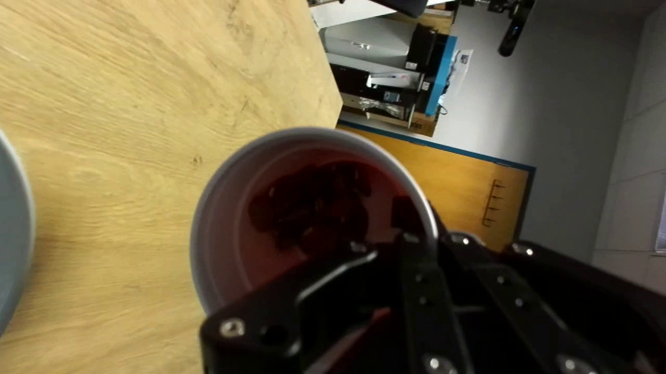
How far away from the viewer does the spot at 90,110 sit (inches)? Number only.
10.7

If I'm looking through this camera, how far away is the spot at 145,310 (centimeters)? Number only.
39.5

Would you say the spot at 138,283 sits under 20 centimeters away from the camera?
no

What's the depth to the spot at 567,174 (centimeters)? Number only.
369.9

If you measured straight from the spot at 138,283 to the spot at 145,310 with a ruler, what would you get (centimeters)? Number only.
4.1

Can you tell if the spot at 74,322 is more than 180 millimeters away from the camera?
yes

